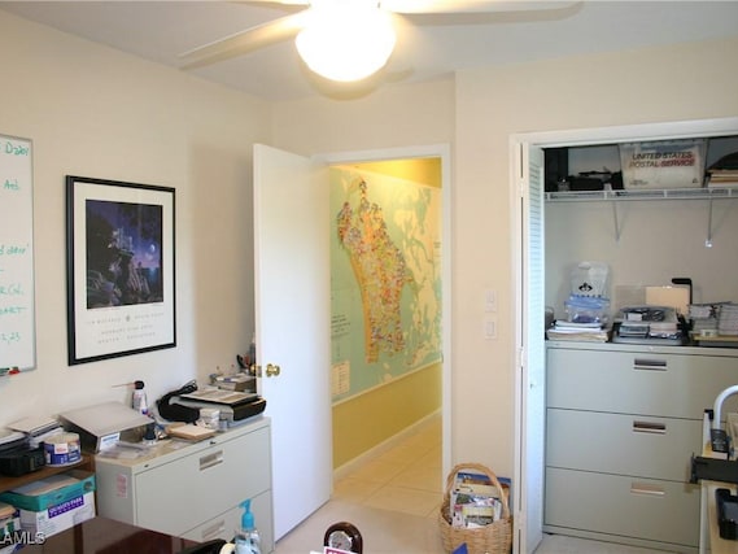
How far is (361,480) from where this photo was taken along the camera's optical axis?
167 inches

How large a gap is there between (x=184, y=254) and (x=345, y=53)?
1.93 metres

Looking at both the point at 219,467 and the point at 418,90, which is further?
the point at 418,90

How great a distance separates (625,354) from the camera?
3.33m

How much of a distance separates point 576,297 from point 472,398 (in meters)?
0.96

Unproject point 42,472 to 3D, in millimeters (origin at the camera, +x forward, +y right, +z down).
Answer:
(2275, -1166, 699)

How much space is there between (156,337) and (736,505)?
2426mm

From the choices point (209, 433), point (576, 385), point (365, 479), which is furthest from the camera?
point (365, 479)

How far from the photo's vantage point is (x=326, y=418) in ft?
12.6

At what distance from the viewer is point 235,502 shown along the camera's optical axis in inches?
116

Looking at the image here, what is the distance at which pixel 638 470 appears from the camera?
3316mm

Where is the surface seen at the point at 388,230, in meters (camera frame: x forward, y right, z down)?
(4.80, 0.15, -0.35)

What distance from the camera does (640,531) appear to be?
331 cm

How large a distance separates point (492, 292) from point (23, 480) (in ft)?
7.25

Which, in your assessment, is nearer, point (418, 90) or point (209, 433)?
point (209, 433)

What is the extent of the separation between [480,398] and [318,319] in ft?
3.43

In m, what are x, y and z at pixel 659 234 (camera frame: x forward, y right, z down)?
(3.68, 1.68, -0.25)

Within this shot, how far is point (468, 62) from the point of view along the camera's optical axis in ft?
10.3

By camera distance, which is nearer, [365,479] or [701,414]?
[701,414]

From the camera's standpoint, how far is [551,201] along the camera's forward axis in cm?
388

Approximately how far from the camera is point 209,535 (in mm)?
2785

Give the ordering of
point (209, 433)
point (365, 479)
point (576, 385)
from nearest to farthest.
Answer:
point (209, 433), point (576, 385), point (365, 479)

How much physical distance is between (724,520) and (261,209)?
7.66ft
